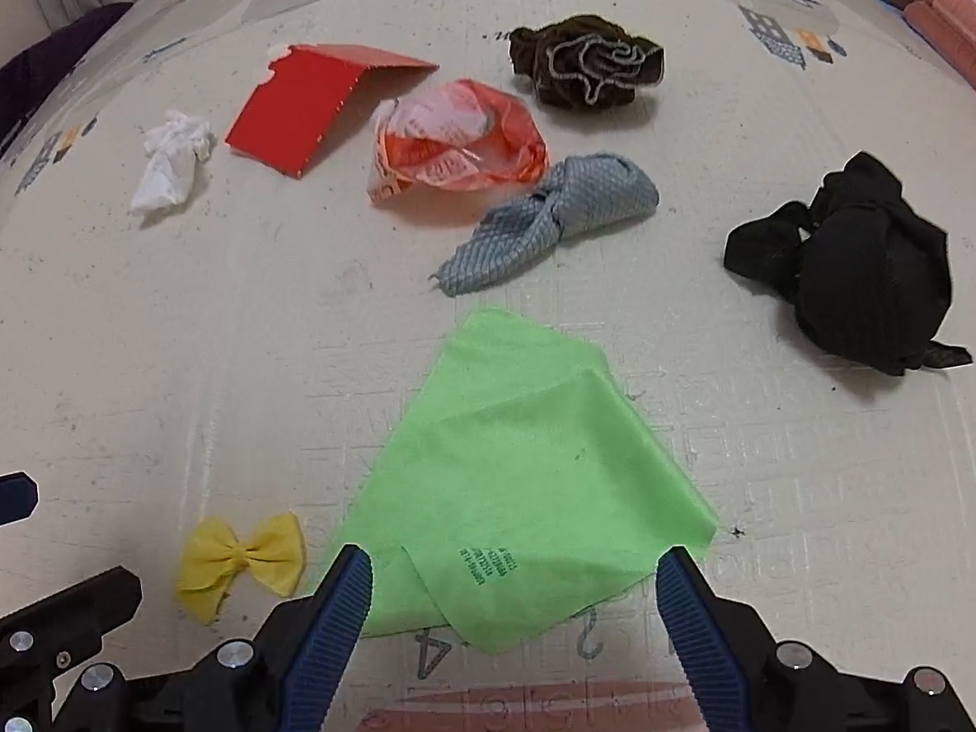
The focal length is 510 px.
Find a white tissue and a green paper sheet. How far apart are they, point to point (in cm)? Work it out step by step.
White tissue: pixel (182, 139), depth ≈ 26.8 cm
Green paper sheet: pixel (521, 493), depth ≈ 20.3 cm
Gap across the image ≈ 34.1 cm
Depth gap = 26.8 − 20.3 = 6.5 cm
Straight-line distance = √(gap across the image² + depth gap²) = √(34.1² + 6.5²) = 34.7 cm
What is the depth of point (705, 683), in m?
0.084
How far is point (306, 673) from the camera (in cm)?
7.2
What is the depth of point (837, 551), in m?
0.189
